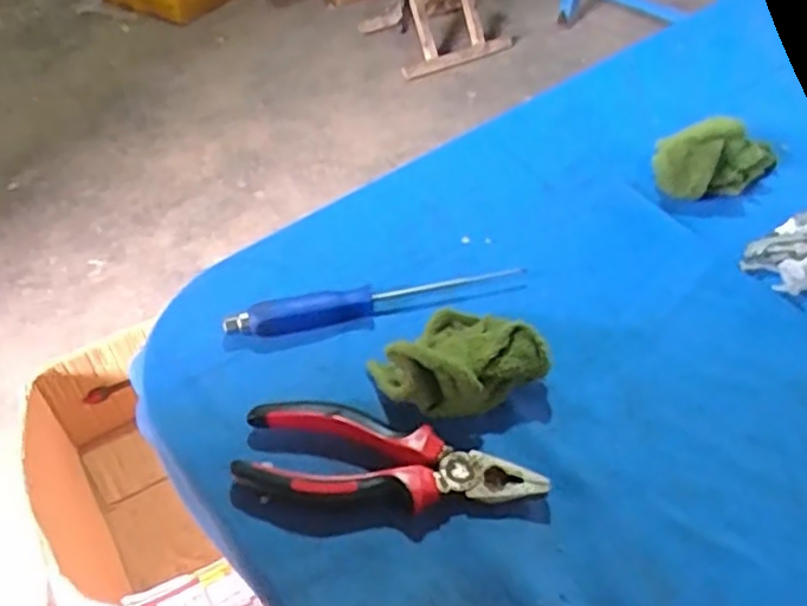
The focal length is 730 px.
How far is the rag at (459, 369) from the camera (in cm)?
41.3
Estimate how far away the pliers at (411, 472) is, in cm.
38.2
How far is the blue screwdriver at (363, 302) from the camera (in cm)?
46.0
